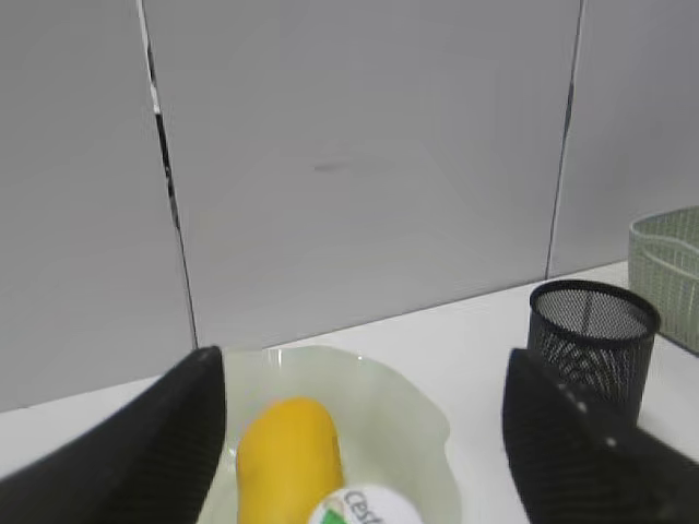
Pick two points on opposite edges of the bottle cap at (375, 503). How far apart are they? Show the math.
Real span: about 2.4 cm
Opposite edges: (319, 503), (411, 503)
Span in pixels = 411 - 319 = 92 px
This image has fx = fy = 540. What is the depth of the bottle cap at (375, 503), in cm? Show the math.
Distance = focal length * real span / span in pixels = 540 * 2.4 / 92 = 14.1 cm
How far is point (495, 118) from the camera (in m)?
0.51
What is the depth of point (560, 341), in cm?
34.4
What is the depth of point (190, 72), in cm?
39.4
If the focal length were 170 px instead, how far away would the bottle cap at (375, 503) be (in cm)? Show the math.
Distance = focal length * real span / span in pixels = 170 * 2.4 / 92 = 4.4 cm
